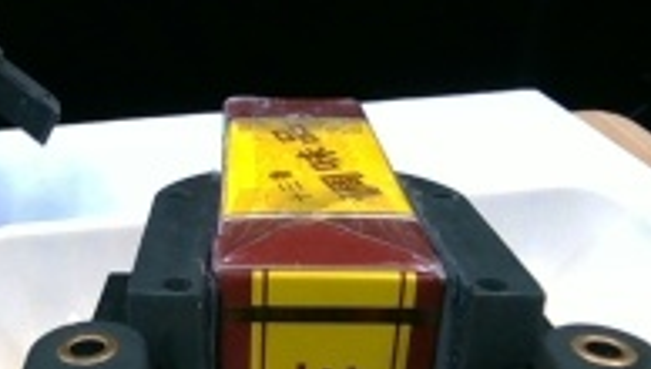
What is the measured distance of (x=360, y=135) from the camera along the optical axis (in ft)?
0.41

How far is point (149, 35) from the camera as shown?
3.294 ft

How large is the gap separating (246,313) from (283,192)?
0.067 ft

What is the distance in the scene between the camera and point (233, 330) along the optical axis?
0.08m

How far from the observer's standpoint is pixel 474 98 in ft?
1.79

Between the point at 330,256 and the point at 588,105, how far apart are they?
4.454 ft

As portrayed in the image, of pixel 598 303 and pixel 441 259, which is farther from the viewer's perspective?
pixel 598 303

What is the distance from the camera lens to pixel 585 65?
4.269 ft

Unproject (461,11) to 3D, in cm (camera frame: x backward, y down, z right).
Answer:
(-116.3, -26.5, 20.5)

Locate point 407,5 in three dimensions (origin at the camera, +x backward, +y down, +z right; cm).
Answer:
(-112.4, -26.8, 11.9)

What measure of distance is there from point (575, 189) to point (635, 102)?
1.21 m

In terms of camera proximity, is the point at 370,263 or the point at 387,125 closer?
the point at 370,263

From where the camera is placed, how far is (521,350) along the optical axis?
0.260 feet

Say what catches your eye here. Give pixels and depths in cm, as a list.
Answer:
- box (313, 363): 8.1 cm

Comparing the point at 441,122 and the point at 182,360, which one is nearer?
the point at 182,360

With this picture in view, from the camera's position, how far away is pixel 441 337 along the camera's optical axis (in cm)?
8.1

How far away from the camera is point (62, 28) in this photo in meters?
0.96
